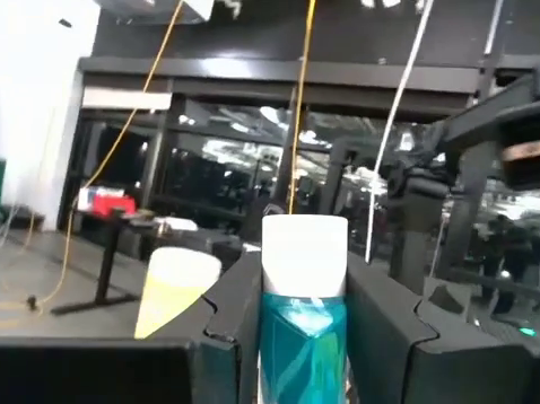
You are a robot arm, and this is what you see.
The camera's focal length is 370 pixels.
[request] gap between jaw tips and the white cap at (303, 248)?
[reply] Distance is 0.018 m.
